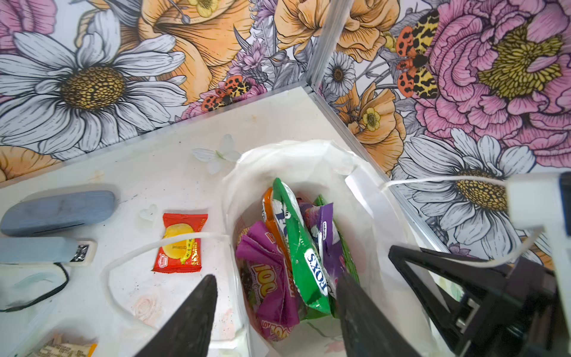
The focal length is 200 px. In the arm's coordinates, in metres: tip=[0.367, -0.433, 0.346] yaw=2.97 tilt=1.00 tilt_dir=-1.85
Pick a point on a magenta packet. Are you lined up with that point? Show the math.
Magenta packet: at (274, 289)
Spot straight below the gripper: (249, 293)
Gap right in the image ≈ 0.032 m
Gap up in the image ≈ 0.004 m
Image right, in the arm's axes = (cos(yaw), sin(yaw)) = (cos(2.97), sin(2.97)) = (-0.985, 0.171)
Image up, in the arm's axes = (-sin(yaw), cos(yaw)) = (-0.171, -0.985)
Move = gap right · image right + gap up · image up = 0.032 · (-0.985, 0.171) + 0.004 · (-0.171, -0.985) = (-0.032, 0.002) m
New position = tip + move = (0.367, -0.433) + (-0.032, 0.002) = (0.335, -0.431) m
Distance to move = √((-0.032)² + 0.002²) = 0.032 m
Lined up (within 0.02 m)? 0.032 ≥ 0.02, so no
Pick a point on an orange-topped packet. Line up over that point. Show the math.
Orange-topped packet: at (179, 255)
Spot straight below the gripper: (249, 293)
Gap right in the image ≈ -0.128 m
Gap up in the image ≈ 0.058 m
Image right, in the arm's axes = (cos(yaw), sin(yaw)) = (cos(2.97), sin(2.97)) = (-0.985, 0.171)
Image up, in the arm's axes = (-sin(yaw), cos(yaw)) = (-0.171, -0.985)
Move = gap right · image right + gap up · image up = -0.128 · (-0.985, 0.171) + 0.058 · (-0.171, -0.985) = (0.116, -0.079) m
New position = tip + move = (0.367, -0.433) + (0.116, -0.079) = (0.483, -0.512) m
Distance to move = √(0.116² + (-0.079)²) = 0.140 m
Lined up before the move (within 0.02 m)? 0.140 ≥ 0.02, so no
